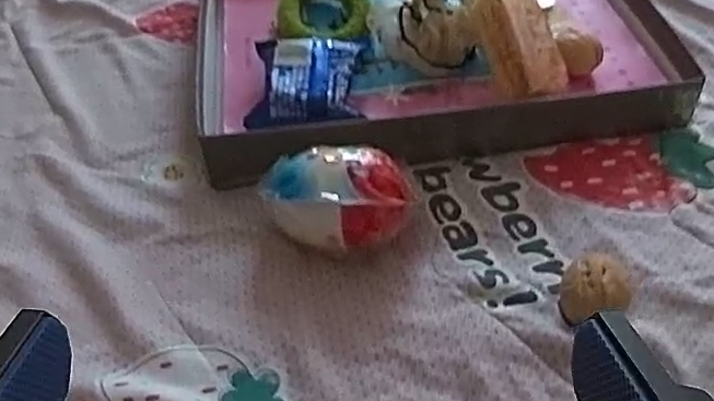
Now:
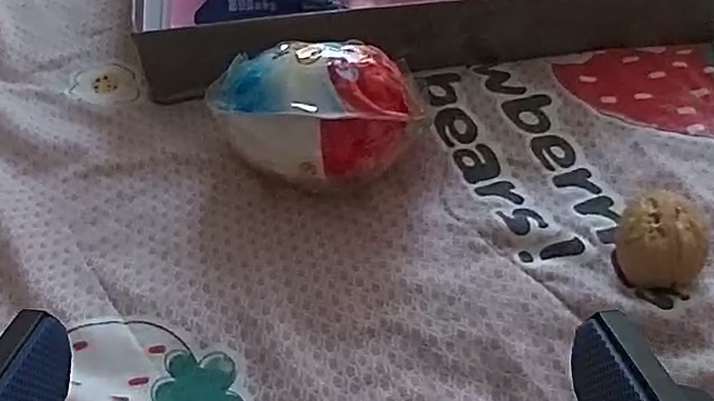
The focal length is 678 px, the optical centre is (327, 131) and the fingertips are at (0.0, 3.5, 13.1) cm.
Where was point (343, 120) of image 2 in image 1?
[358, 206]
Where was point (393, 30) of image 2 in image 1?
[398, 132]
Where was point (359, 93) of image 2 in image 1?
[369, 186]
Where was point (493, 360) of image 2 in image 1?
[464, 375]
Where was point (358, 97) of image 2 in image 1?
[368, 189]
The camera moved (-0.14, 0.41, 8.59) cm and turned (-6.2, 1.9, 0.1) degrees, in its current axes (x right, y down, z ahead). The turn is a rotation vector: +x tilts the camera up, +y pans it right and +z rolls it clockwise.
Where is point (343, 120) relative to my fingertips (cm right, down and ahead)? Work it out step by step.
Same point in image 1: (358, 206)
Lens distortion: too large to triangulate
Estimated depth: about 21.6 cm
Right of the camera = (x - centre x) * depth / focal length = (343 - 327) * 21.6 / 678 = 0.5 cm
Down from the camera = (y - centre y) * depth / focal length = (120 - 131) * 21.6 / 678 = -0.4 cm
From the fingertips = (right, down, depth) - fingertips = (0.5, -0.4, 21.6) - (0.0, 3.5, 13.1) = (0.5, -3.9, 8.5) cm
Between the fingers? no
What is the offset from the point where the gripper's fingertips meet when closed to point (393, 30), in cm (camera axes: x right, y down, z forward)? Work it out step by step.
Same point in image 1: (398, 132)
Lens distortion: too large to triangulate
Estimated depth: about 27.3 cm
Right of the camera = (x - centre x) * depth / focal length = (393 - 327) * 27.3 / 678 = 2.7 cm
Down from the camera = (y - centre y) * depth / focal length = (30 - 131) * 27.3 / 678 = -4.1 cm
From the fingertips = (right, down, depth) - fingertips = (2.7, -4.1, 27.3) - (0.0, 3.5, 13.1) = (2.7, -7.6, 14.2) cm
Between the fingers? no
